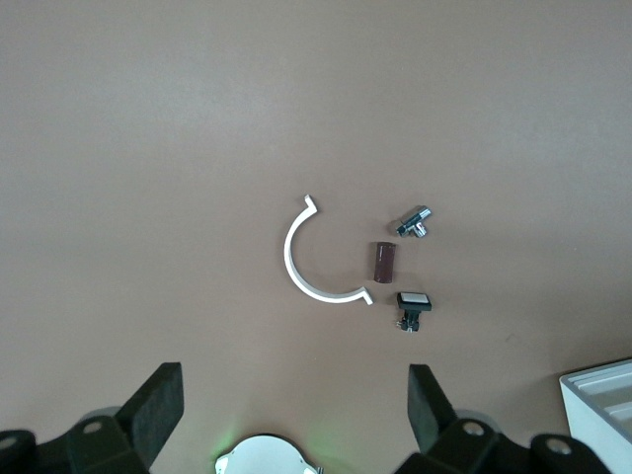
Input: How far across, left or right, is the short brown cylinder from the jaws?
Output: right: 112 mm
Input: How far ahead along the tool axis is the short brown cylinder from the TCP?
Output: 430 mm
